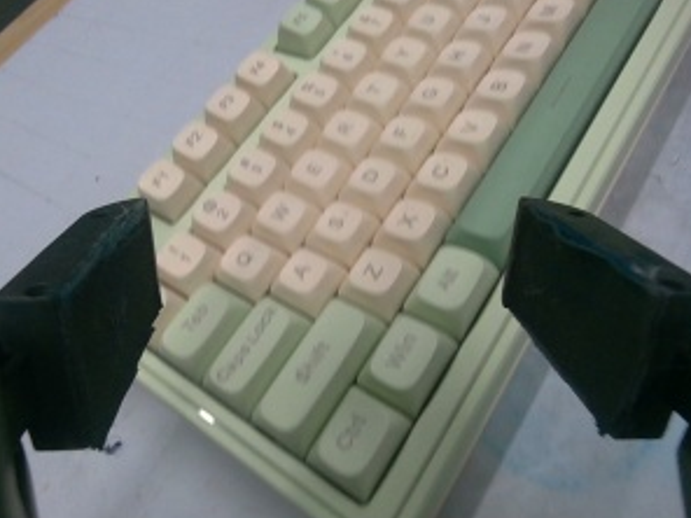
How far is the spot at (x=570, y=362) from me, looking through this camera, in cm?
about 9.3 cm
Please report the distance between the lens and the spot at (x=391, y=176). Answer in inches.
about 6.2 in
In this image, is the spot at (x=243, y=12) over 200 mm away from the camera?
yep
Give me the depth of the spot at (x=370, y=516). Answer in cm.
about 11.7 cm
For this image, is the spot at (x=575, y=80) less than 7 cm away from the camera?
nope
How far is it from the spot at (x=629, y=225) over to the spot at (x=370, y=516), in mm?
about 116 mm
